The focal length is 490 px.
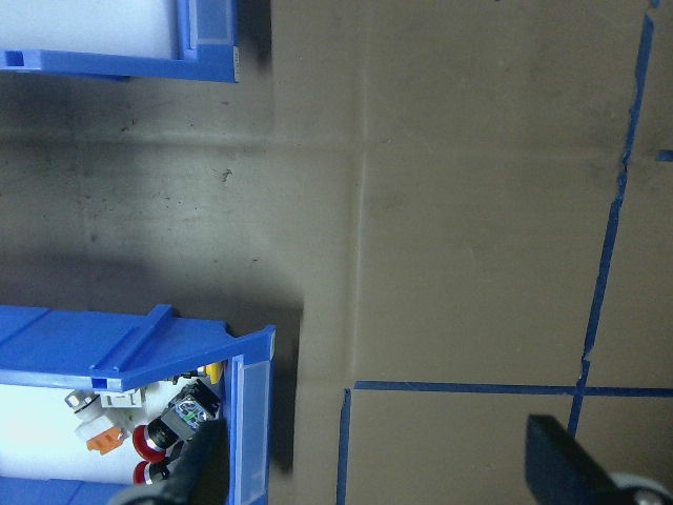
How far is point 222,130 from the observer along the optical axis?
0.42m

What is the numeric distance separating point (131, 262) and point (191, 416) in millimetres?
151

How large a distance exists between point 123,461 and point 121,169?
29.4 centimetres

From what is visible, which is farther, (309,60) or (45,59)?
(309,60)

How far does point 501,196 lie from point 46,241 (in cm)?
41.3

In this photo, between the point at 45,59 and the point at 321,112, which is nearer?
the point at 45,59

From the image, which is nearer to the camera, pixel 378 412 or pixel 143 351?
pixel 143 351

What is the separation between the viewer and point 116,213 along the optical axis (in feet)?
1.43

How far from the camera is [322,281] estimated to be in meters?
0.46

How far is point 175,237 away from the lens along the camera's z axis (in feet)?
1.45

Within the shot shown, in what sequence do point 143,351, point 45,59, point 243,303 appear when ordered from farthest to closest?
point 243,303 → point 143,351 → point 45,59

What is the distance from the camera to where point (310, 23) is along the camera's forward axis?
1.289 ft

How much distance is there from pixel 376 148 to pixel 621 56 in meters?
0.22

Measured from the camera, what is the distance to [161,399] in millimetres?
462

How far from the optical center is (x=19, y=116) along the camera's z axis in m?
0.41

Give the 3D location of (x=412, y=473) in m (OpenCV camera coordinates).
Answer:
(0.077, 0.238, 0.521)

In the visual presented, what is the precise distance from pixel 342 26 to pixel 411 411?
369 millimetres

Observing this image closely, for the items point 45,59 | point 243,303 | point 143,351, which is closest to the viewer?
point 45,59

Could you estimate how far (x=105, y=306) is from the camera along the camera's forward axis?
0.46m

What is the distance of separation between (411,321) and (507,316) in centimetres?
9.2

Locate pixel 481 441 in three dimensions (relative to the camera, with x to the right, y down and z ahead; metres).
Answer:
(0.147, 0.199, 0.510)

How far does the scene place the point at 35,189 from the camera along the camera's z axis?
429 millimetres

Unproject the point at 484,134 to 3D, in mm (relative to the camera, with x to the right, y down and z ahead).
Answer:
(124, -101, 419)
